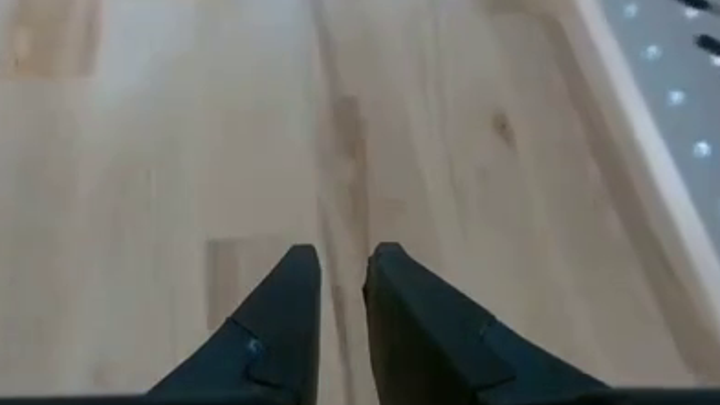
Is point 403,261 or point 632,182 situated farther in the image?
point 632,182

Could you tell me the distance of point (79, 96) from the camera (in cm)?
23.5

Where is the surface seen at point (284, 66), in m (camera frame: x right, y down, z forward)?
(-0.033, -0.060, 0.259)

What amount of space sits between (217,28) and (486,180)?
5.38 inches

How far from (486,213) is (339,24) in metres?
0.112

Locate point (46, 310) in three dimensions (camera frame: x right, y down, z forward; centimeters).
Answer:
(-10.5, 3.6, 19.3)

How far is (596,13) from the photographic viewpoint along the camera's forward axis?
30.7 centimetres

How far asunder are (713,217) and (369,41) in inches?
6.15

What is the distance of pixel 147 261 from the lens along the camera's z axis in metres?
0.206

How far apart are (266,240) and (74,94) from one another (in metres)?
0.103

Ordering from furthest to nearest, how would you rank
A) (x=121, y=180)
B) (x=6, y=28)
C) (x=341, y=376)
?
(x=6, y=28) → (x=121, y=180) → (x=341, y=376)

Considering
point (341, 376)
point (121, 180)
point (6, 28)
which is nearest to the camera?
point (341, 376)

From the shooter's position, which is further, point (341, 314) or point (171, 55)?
point (171, 55)

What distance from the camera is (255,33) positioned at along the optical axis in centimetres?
26.6

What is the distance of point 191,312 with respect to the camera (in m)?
0.201

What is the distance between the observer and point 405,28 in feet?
0.927

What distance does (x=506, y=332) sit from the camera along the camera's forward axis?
0.075m

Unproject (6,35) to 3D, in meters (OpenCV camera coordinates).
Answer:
(-0.154, -0.073, 0.244)

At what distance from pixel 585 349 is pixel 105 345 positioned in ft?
0.537

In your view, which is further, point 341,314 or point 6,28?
point 6,28

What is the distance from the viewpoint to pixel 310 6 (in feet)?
0.919

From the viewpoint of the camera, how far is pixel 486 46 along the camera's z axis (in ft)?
0.933
